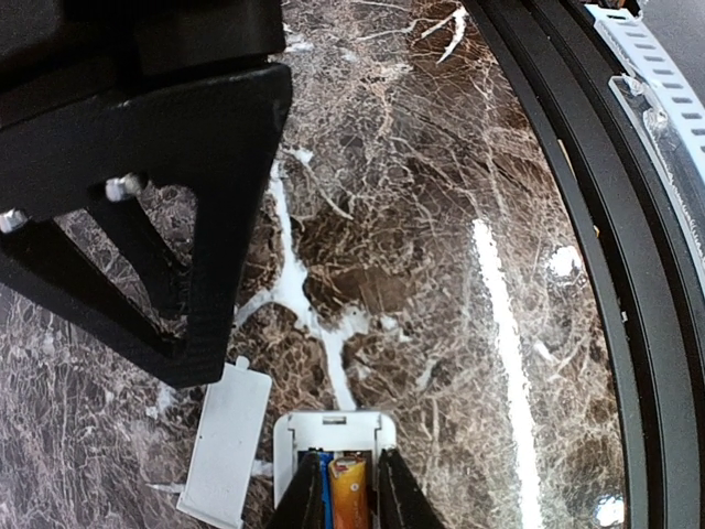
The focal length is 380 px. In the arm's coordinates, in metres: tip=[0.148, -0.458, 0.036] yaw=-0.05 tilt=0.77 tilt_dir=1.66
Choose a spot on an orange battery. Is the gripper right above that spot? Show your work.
Orange battery: at (346, 471)
Spot straight below the gripper: (362, 453)
Gap right in the image ≈ -0.001 m
Gap up in the image ≈ -0.001 m
Image right, in the arm's axes = (cos(yaw), sin(yaw)) = (cos(-0.05), sin(-0.05)) = (0.999, -0.050)
Image up, in the arm's axes = (-sin(yaw), cos(yaw)) = (0.050, 0.999)
Move = gap right · image right + gap up · image up = -0.001 · (0.999, -0.050) + (-0.001) · (0.050, 0.999) = (-0.001, -0.001) m
Target = tip + move = (0.148, -0.458) + (-0.001, -0.001) = (0.147, -0.459) m
Distance to move = √((-0.001)² + (-0.001)²) = 0.001 m
Lined up (within 0.02 m)? 0.001 < 0.02, so yes
